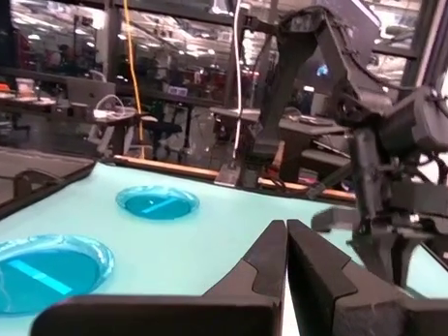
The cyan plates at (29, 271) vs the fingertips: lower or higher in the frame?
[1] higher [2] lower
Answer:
2
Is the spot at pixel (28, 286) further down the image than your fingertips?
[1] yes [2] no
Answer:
1
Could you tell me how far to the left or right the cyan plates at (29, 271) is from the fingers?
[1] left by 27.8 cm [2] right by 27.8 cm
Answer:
1
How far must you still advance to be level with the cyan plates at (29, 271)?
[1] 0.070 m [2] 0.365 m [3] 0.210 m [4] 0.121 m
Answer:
3
